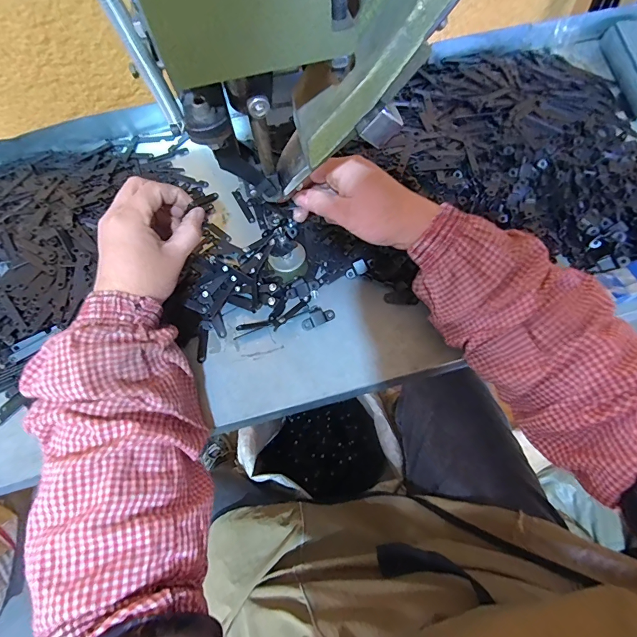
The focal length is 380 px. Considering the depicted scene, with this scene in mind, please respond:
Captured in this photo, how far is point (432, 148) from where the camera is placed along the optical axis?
43.5 cm

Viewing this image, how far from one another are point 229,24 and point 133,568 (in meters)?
0.306

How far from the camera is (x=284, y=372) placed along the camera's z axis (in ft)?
1.189

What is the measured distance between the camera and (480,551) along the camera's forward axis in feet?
1.482

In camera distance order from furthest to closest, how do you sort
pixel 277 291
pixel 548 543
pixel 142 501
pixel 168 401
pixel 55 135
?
pixel 55 135 → pixel 548 543 → pixel 277 291 → pixel 168 401 → pixel 142 501

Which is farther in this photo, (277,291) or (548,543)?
(548,543)

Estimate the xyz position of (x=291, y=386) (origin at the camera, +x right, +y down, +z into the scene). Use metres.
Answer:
(-0.025, 0.064, 0.357)

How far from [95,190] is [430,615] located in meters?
0.573

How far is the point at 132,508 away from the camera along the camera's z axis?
0.255 m

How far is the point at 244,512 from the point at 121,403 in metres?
0.382

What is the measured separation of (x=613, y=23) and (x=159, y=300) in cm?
70.8

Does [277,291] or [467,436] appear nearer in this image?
[277,291]

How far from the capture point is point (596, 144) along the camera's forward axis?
442 mm

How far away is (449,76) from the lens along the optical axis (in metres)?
0.497

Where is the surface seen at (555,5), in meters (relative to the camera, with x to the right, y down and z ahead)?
(0.766, -1.012, 1.217)

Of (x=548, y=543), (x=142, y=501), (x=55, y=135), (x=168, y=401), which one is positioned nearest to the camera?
(x=142, y=501)

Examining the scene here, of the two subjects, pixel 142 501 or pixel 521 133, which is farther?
pixel 521 133

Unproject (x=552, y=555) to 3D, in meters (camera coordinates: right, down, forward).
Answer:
(0.266, 0.269, 0.428)

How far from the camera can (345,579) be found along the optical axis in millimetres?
448

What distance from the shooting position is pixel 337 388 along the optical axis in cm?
35.6

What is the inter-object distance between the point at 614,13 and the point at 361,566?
0.816m

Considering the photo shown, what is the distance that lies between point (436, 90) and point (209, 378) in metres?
0.454

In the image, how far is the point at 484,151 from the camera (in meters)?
0.444
